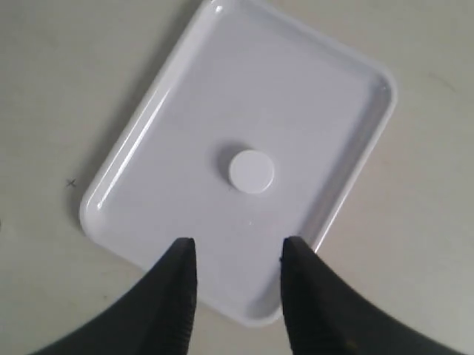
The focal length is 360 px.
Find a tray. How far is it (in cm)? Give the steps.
Location: (296, 89)
Edge pixels: (132, 94), (338, 211)
Apparent span = √((338 - 132)² + (211 - 94)²) = 237 px
Real span ≈ 21.1 cm
Depth = focal length × real span / apparent span = 360 × 21.1 / 237 = 32.1 cm
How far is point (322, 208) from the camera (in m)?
0.32
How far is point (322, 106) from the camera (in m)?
0.33
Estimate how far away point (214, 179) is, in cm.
32.6
